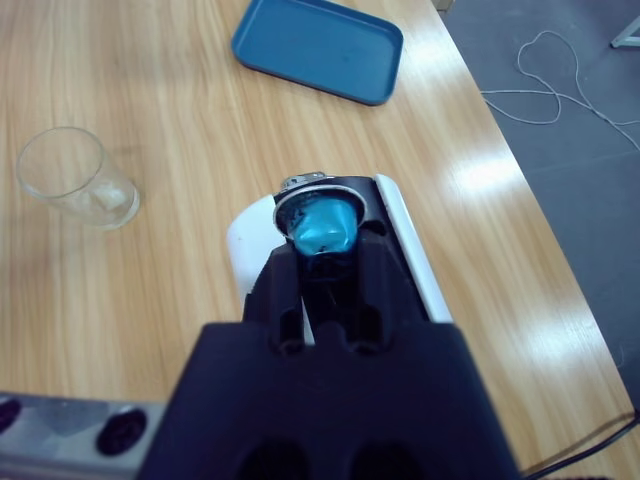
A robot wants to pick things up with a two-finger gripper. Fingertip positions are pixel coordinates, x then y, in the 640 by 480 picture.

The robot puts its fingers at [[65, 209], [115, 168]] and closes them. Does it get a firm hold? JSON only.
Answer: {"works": false, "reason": "too_narrow"}

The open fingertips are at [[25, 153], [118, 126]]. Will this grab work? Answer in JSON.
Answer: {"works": false, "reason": "slips"}

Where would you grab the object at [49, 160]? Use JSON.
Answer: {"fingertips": [[37, 209], [115, 146]]}

